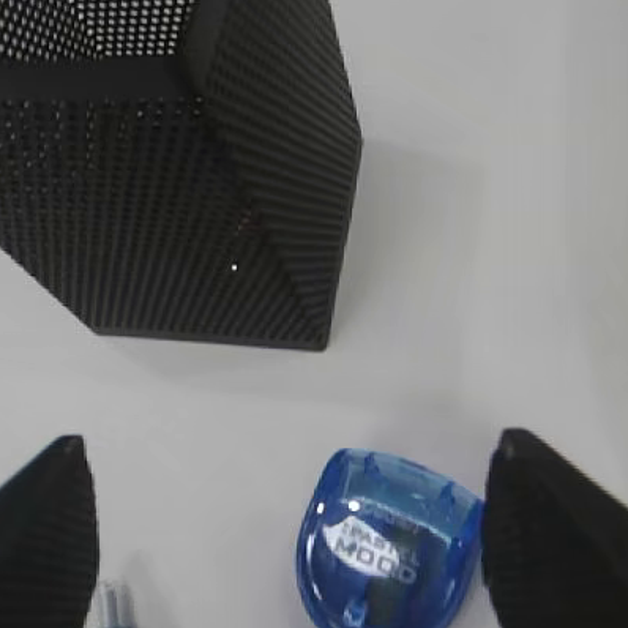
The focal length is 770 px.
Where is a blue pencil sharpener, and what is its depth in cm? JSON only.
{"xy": [392, 573], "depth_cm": 16.3}
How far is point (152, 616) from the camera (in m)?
0.19
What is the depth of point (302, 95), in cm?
17.4
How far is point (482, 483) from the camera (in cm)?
18.3
